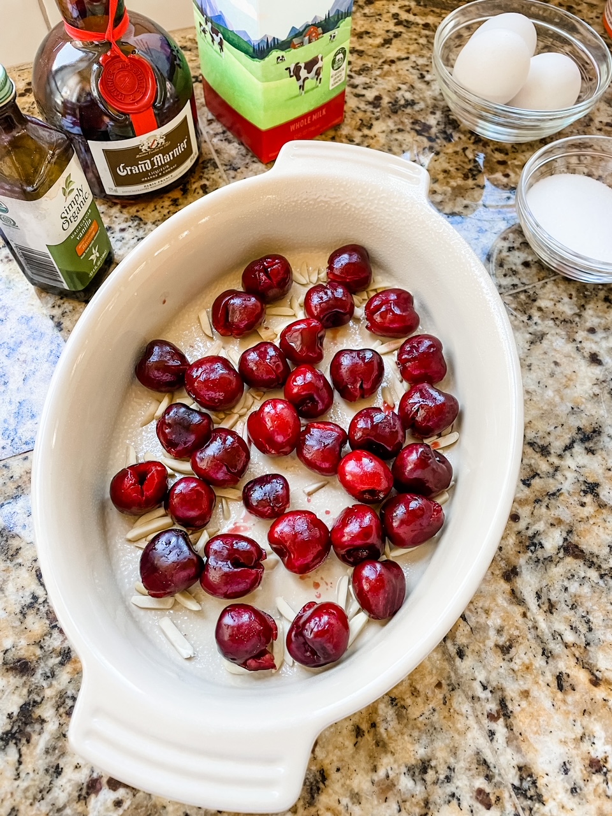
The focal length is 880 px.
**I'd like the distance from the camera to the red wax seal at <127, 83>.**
0.408 m

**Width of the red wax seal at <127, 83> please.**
0.032 m

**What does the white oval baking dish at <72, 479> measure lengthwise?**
0.289 m

